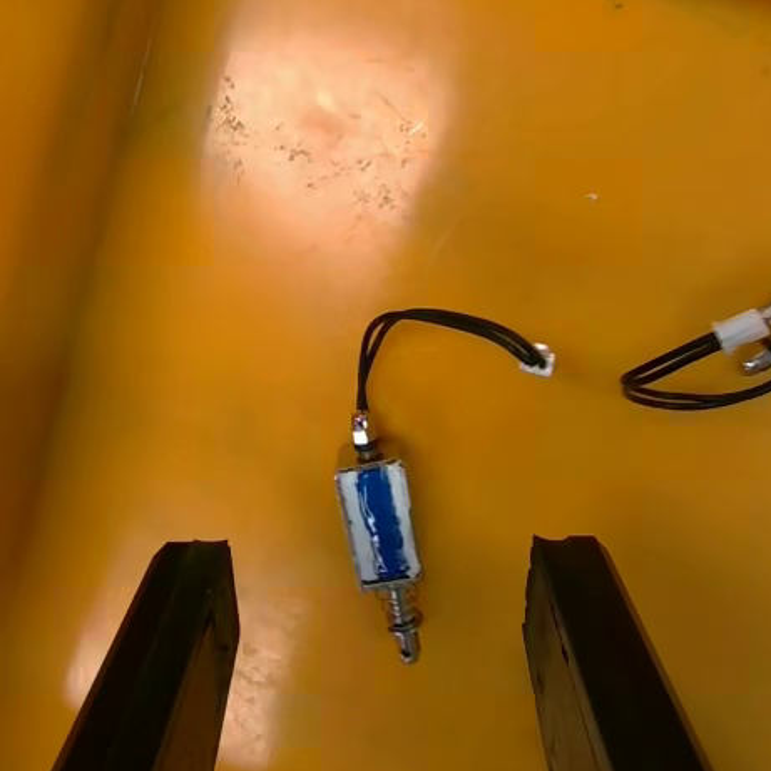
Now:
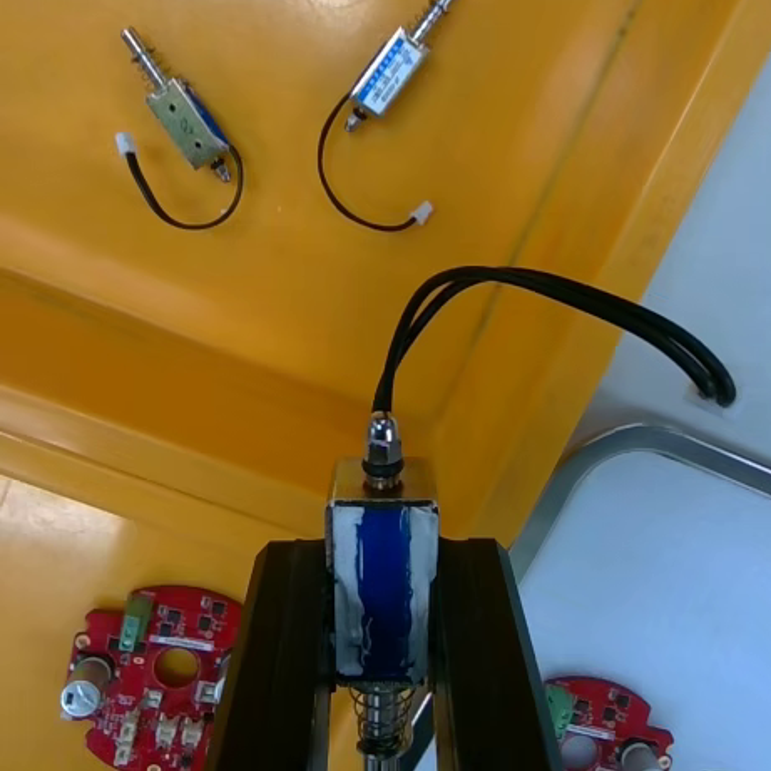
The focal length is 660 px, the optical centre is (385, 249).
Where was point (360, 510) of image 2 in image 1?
moved
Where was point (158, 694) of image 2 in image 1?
out of view
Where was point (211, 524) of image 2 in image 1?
out of view
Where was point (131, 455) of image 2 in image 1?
out of view
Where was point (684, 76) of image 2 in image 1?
out of view
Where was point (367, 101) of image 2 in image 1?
out of view
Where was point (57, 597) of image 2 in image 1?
out of view
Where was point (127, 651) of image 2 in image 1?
out of view
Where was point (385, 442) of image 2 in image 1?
moved
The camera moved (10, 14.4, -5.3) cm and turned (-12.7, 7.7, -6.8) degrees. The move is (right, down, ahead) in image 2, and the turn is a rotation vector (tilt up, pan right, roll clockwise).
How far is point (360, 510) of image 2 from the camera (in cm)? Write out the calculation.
Same point in image 1: it moved, so can't triangulate
Depth by eye ≈ 9.1 cm
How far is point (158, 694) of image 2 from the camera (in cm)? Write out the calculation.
Same point in image 1: out of view, so can't triangulate
Depth by eye ≈ 28.7 cm
